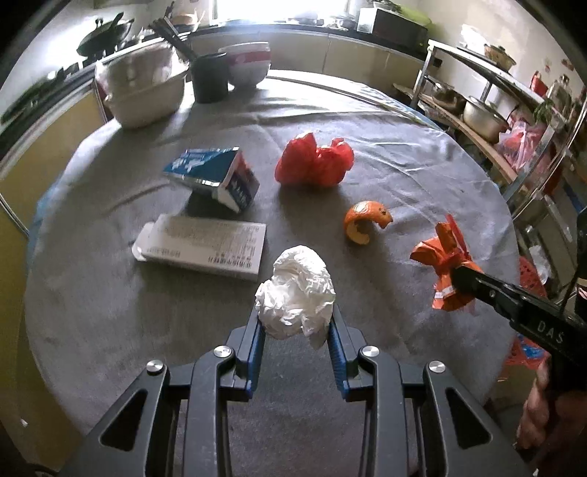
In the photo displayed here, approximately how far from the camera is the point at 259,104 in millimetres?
353

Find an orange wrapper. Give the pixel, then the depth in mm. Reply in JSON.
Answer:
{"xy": [446, 262], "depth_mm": 153}

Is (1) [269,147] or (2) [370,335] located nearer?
(2) [370,335]

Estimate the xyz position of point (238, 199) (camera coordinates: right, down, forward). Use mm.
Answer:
(-48, -46, 191)

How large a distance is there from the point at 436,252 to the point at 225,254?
172 mm

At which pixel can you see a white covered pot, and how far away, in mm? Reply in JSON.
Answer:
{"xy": [143, 92], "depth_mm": 244}

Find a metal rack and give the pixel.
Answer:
(517, 87)

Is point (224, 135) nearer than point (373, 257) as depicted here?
No

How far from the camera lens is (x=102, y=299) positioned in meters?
0.149

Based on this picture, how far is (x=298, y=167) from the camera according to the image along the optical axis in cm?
20.5

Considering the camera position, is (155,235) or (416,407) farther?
(155,235)

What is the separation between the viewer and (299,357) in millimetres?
148

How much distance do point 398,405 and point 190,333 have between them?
147mm

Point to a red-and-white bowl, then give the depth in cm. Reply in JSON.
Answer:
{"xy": [244, 66], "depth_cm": 34.0}

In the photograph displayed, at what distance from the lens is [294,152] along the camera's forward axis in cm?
19.9

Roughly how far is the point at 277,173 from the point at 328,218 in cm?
6.8

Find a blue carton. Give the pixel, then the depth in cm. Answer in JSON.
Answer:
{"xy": [217, 176], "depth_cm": 16.3}

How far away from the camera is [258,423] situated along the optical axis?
0.392ft

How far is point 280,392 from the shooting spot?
0.134 metres

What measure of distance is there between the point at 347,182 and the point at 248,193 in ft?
0.389

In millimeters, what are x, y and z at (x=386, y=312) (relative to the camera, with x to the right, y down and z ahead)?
(77, 50, 170)

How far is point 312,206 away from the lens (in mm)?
223

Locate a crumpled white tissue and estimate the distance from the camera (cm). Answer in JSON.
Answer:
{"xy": [295, 290], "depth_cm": 10.6}
